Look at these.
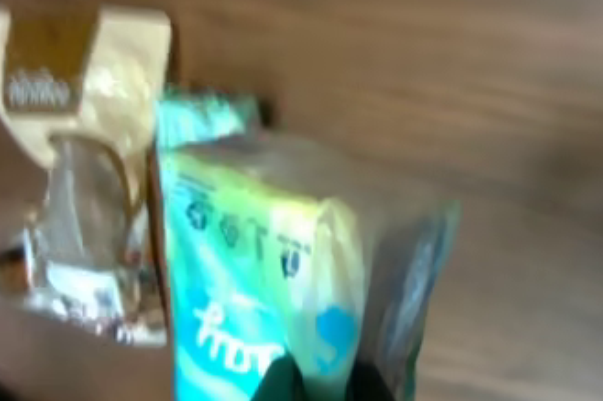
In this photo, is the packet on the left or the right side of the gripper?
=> left
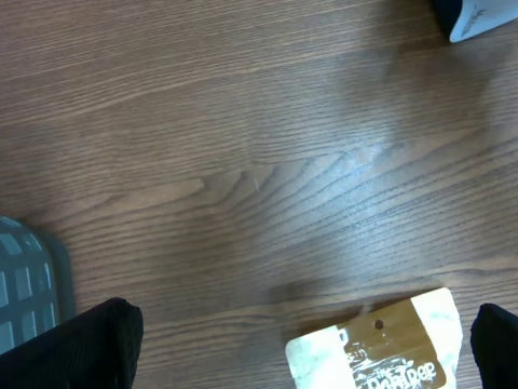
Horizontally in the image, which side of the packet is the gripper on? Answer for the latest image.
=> left
